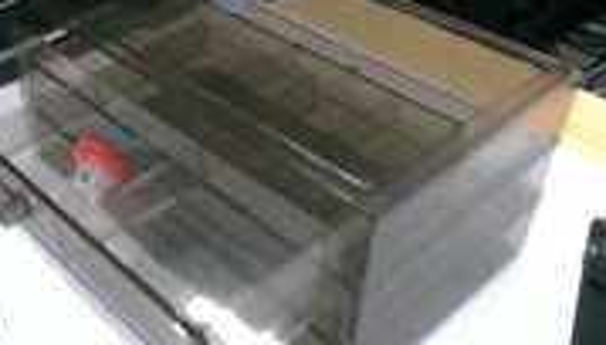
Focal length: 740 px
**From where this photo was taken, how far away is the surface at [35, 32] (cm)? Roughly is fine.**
about 35cm

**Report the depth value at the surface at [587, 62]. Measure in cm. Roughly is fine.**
about 184cm

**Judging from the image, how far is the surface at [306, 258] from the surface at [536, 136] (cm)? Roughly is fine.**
about 12cm

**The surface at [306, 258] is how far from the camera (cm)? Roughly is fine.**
about 23cm

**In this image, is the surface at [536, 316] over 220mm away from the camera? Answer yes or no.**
yes

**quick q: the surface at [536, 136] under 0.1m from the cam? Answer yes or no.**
no

